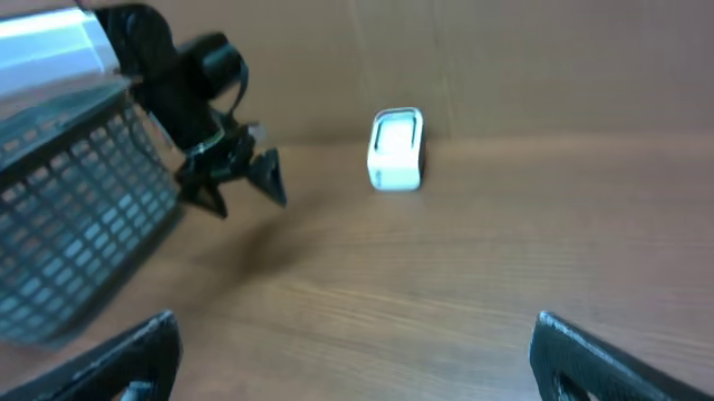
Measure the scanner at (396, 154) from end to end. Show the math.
Actual size ≈ 15.4 cm
Edge pixels: (396, 108), (396, 191)
Apparent size = 191 - 108 = 83 px
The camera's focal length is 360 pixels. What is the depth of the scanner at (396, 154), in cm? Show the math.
Distance from the camera = focal length · actual size / apparent size = 360 · 15.4 / 83 = 66.8 cm
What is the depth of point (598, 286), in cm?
40.7
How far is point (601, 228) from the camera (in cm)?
46.4
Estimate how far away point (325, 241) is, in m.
0.59
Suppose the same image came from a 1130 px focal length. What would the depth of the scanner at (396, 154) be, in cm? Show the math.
Distance from the camera = focal length · actual size / apparent size = 1130 · 15.4 / 83 = 209.7 cm
